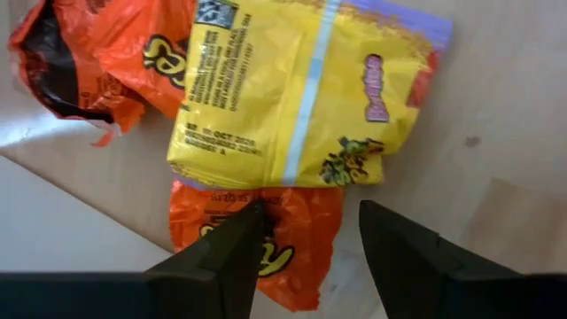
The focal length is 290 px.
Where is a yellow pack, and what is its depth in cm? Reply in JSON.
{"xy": [310, 70], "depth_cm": 7.8}
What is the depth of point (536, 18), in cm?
8.6
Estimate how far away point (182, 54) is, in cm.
9.5
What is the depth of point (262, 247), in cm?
10.1
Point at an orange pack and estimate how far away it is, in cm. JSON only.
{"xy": [304, 209], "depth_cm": 9.3}
